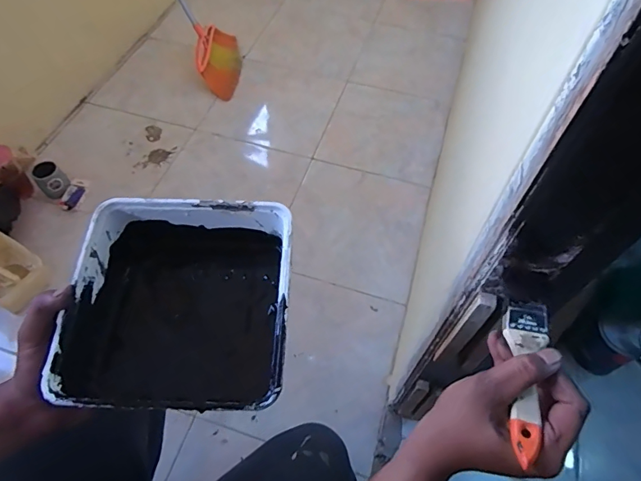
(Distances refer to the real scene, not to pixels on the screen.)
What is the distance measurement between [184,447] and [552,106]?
0.897 meters

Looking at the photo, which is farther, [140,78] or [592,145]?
[140,78]

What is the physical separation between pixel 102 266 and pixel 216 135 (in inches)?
39.53

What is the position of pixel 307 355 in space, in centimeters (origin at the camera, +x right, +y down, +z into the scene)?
(-3.1, 26.6, 101.5)

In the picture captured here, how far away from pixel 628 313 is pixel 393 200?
62.0cm

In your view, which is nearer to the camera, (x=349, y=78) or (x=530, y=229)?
(x=530, y=229)

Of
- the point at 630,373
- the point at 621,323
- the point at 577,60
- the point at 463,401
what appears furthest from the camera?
the point at 630,373

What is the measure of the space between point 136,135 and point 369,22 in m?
1.003

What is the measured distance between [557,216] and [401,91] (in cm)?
124.2

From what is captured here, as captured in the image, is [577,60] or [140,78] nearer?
[577,60]

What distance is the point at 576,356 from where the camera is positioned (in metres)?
0.964

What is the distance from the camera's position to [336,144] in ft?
4.481

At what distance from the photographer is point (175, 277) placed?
475mm

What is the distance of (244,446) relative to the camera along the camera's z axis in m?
0.908

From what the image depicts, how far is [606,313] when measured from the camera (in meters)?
0.910

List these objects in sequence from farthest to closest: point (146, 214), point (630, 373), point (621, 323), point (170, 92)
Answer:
1. point (170, 92)
2. point (630, 373)
3. point (621, 323)
4. point (146, 214)

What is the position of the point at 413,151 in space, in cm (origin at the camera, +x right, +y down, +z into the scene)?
(28.6, -27.3, 135.4)

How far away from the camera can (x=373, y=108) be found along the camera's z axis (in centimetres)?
144.5

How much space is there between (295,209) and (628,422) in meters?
0.936

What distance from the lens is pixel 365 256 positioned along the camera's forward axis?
118.8 cm

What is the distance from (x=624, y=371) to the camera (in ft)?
3.282

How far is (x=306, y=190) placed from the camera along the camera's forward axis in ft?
4.220

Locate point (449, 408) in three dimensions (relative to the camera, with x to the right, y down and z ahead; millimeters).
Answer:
(102, 133, 347)
